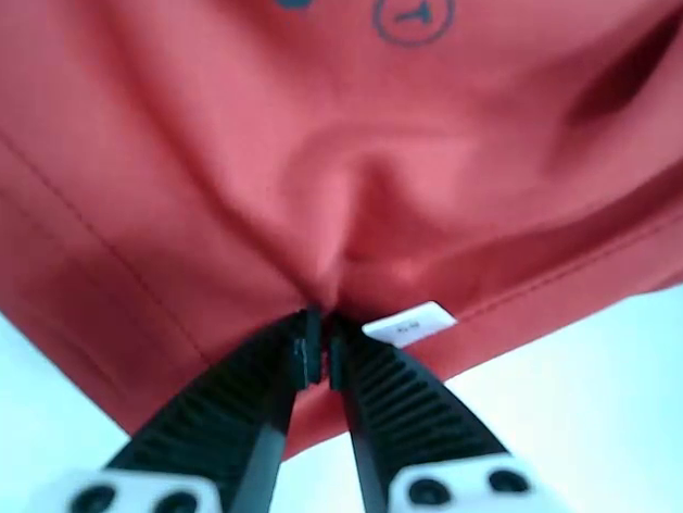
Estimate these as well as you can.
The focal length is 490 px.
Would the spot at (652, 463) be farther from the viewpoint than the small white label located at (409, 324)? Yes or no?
yes
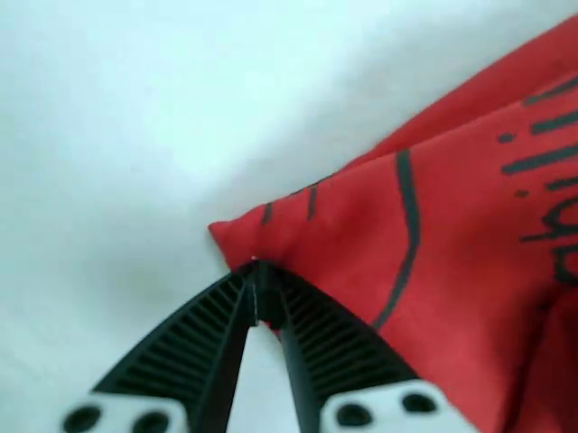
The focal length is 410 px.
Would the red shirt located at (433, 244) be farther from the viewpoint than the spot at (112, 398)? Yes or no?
yes
